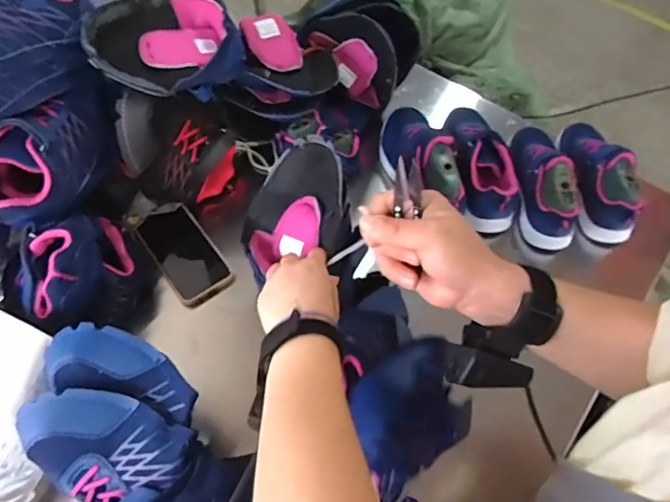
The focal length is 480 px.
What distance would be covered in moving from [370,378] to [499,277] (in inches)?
6.29

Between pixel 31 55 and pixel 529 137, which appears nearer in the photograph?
pixel 31 55

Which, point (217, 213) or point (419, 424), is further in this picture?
point (217, 213)

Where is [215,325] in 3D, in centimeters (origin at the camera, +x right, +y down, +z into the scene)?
(-15.9, 9.9, 64.0)

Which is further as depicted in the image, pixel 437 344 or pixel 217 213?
pixel 217 213

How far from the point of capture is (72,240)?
0.535 meters

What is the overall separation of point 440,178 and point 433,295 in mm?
319

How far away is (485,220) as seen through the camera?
2.299 ft

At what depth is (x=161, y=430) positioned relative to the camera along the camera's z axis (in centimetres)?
43.7

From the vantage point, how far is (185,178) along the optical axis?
67.6 cm

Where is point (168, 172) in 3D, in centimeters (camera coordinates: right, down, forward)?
(-23.2, -10.9, 66.9)

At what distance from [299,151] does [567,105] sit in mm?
1839

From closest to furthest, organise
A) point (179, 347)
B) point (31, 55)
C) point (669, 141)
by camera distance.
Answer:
point (31, 55) < point (179, 347) < point (669, 141)

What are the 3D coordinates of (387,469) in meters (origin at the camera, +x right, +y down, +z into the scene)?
(0.042, 0.175, 0.386)

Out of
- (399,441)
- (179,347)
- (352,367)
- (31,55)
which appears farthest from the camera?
(179,347)

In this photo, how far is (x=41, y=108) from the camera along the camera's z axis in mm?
556

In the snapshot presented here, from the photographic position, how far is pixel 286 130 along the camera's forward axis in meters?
0.723

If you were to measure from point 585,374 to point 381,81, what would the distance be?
555 mm

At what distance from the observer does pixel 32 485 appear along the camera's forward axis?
0.475 m

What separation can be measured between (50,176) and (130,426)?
0.298 meters

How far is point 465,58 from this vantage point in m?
1.444

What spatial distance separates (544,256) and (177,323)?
528 millimetres

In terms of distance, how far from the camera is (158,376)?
46.9 centimetres
